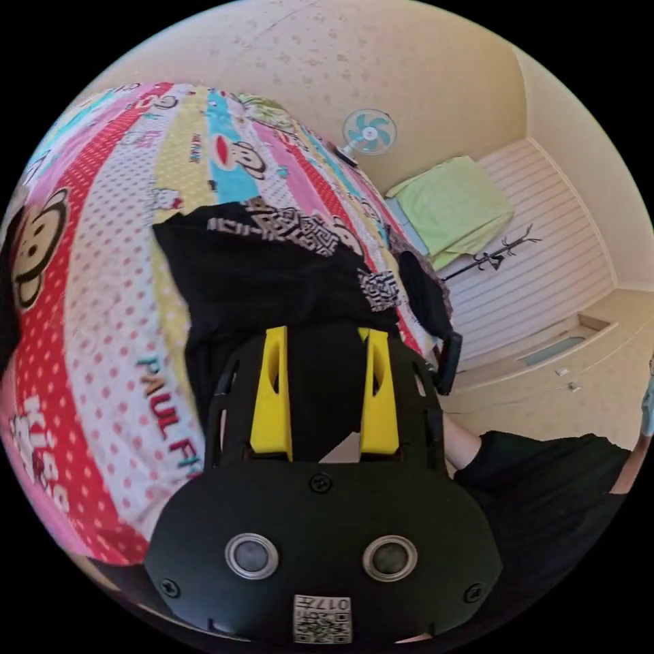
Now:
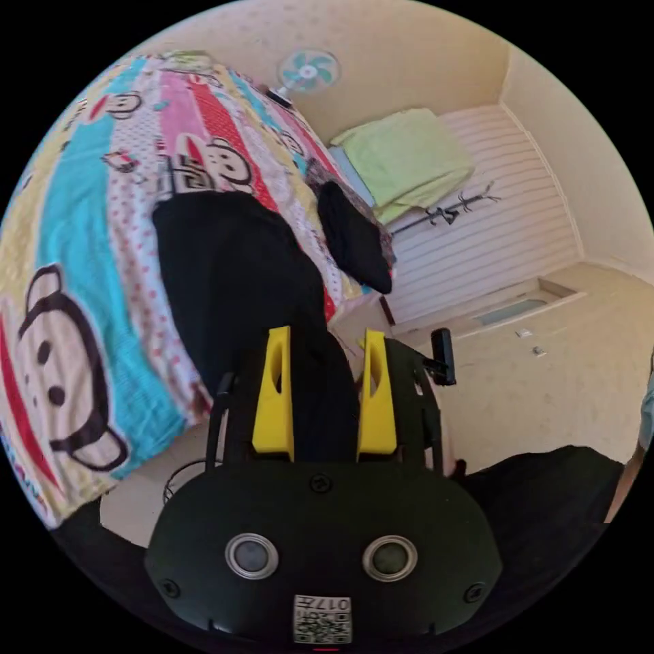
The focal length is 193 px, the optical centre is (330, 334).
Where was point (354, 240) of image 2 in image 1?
[430, 304]
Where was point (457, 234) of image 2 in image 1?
[503, 277]
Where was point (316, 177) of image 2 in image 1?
[395, 246]
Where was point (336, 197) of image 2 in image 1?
[413, 264]
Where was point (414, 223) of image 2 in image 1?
[463, 269]
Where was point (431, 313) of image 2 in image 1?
[481, 355]
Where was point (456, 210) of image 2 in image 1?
[500, 255]
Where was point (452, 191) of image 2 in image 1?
[496, 236]
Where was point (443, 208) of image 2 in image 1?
[489, 254]
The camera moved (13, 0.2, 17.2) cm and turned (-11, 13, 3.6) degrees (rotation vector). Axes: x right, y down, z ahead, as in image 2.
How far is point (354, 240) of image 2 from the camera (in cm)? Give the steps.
Same point in image 1: (430, 304)
Lens distortion: too large to triangulate
Depth ≈ 47.0 cm
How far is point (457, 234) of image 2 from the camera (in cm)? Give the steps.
Same point in image 1: (503, 277)
Lens distortion: too large to triangulate
Depth ≈ 167.7 cm
